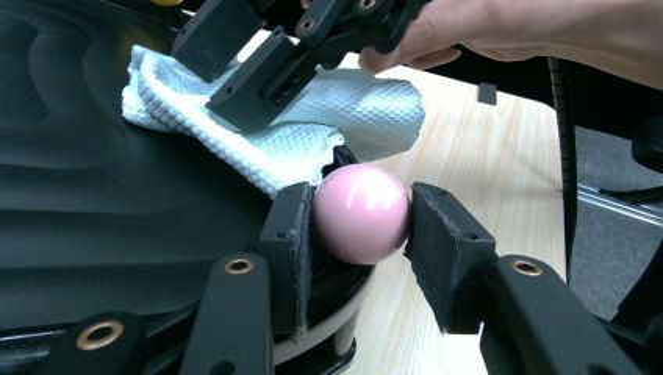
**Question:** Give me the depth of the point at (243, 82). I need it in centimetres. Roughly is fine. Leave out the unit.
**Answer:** 14

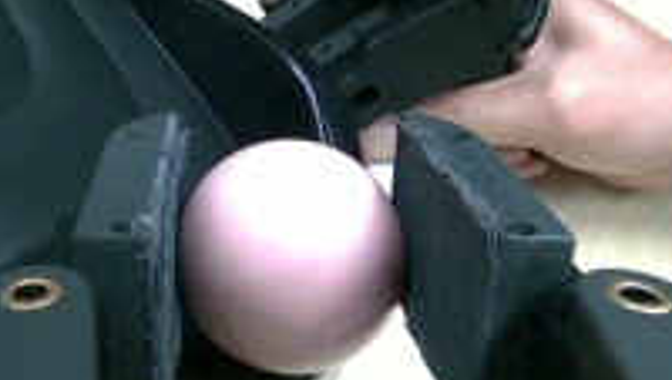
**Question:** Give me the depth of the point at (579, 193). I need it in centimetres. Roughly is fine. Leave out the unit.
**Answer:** 31

